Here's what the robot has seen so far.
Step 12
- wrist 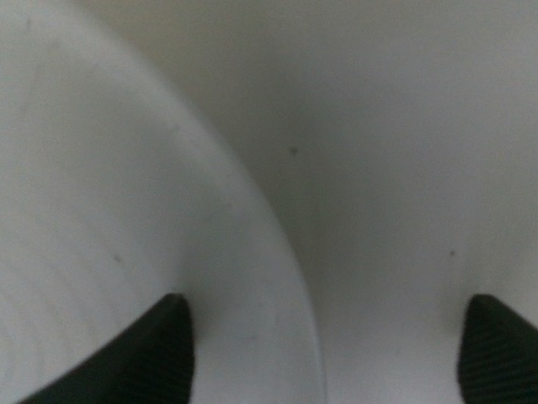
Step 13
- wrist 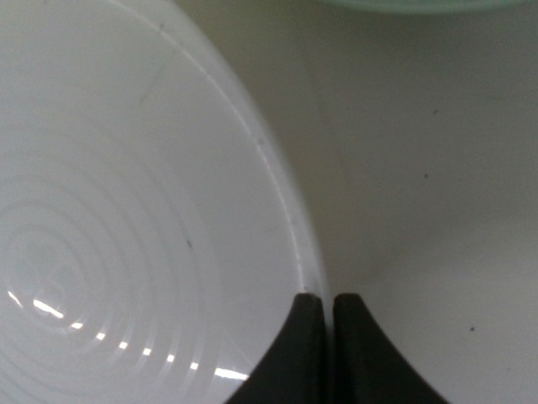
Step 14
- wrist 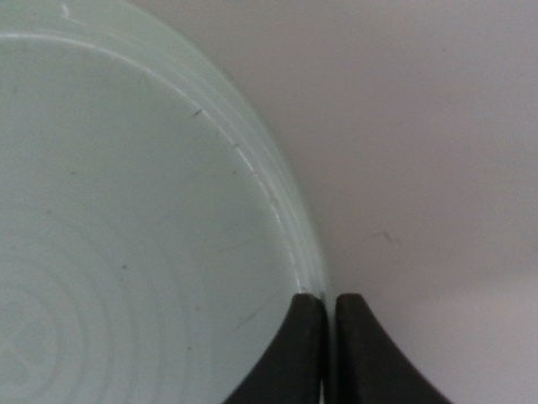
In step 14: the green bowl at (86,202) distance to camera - 13.8 centimetres
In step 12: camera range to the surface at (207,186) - 11.8 centimetres
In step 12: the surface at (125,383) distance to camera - 8.2 centimetres
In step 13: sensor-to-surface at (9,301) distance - 15.4 centimetres
